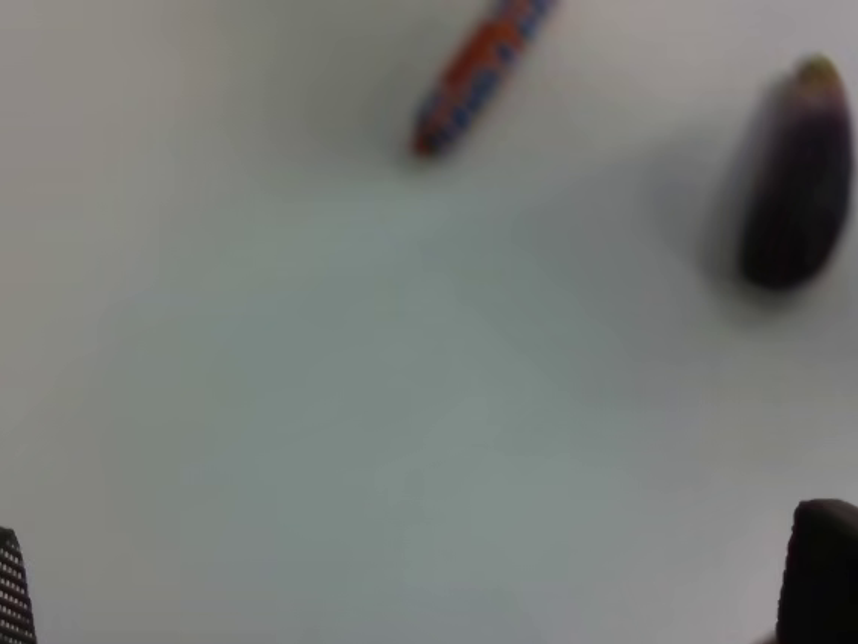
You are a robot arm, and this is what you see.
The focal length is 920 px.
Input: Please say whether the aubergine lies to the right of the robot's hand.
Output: Yep.
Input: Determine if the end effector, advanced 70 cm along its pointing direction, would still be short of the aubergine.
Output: Nope.
